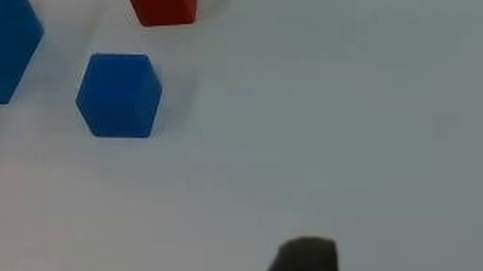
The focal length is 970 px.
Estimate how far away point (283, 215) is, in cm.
44.4
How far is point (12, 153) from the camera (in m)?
0.477
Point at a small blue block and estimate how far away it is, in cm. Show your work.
Pixel: (119, 92)
Endpoints: (116, 137), (120, 55)
Apparent size = sqrt((120 - 116)^2 + (137 - 55)^2) = 82 px
Physical size ≈ 4.0 cm
Distance from the camera = focal length * physical size / apparent size = 970 * 4.0 / 82 = 47.3 cm
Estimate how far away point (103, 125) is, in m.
0.472
